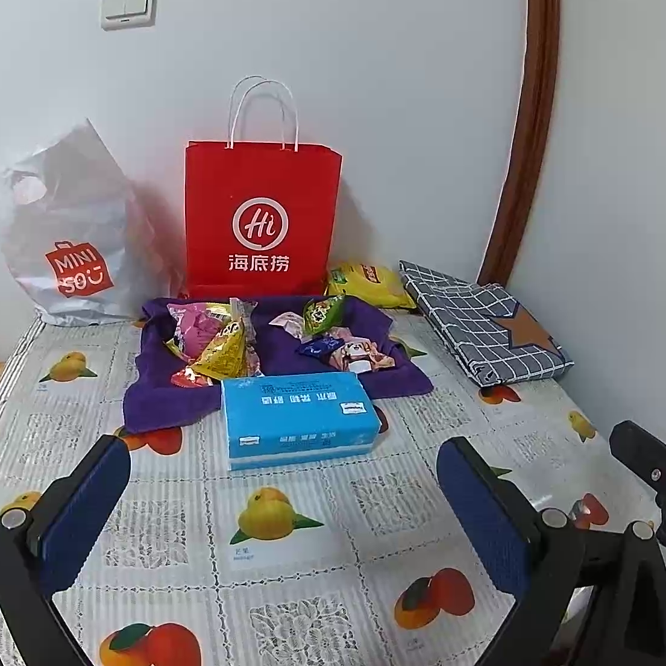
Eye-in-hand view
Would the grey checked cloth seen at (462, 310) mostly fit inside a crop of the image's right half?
yes
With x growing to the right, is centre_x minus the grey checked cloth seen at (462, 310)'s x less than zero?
yes
